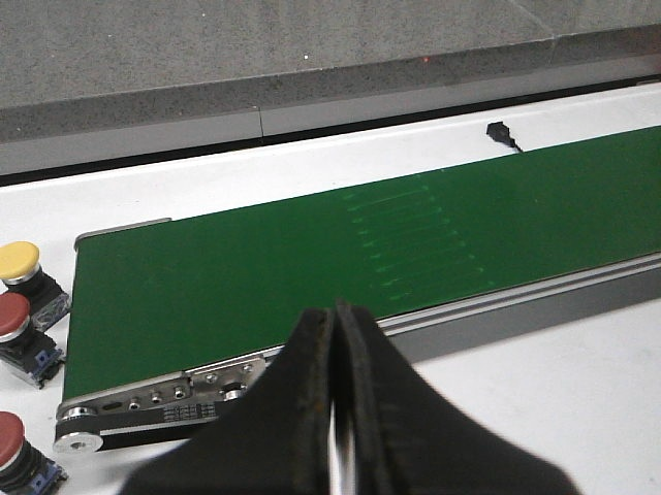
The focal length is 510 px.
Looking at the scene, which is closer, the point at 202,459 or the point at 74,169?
the point at 202,459

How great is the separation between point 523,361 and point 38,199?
521 millimetres

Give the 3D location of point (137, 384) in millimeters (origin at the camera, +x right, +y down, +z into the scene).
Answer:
(-125, 103, 330)

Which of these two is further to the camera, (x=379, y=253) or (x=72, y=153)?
(x=72, y=153)

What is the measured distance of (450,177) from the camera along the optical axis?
1.556 feet

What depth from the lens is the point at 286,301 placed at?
0.378 m

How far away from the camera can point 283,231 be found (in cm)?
43.0

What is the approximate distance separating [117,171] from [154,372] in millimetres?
334

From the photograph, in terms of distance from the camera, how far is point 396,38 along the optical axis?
62.6cm

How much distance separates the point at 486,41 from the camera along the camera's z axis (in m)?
0.616

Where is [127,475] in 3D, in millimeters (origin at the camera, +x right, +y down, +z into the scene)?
(-136, 168, 340)

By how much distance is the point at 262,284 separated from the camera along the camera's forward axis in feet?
1.279

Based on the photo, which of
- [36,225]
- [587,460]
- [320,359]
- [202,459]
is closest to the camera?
[202,459]

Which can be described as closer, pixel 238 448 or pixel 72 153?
pixel 238 448

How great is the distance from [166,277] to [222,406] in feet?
0.364

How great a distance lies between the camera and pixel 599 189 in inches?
18.10

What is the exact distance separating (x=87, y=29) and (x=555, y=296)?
0.627 m

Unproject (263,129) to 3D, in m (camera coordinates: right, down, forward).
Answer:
(-0.083, -0.117, 0.624)

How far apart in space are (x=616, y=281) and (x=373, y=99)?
0.346 meters

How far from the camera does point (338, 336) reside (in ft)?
0.369

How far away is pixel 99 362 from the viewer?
343 mm

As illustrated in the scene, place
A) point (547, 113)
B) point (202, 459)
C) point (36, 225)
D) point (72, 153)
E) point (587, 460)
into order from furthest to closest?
point (547, 113), point (72, 153), point (36, 225), point (587, 460), point (202, 459)

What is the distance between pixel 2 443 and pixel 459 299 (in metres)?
0.308
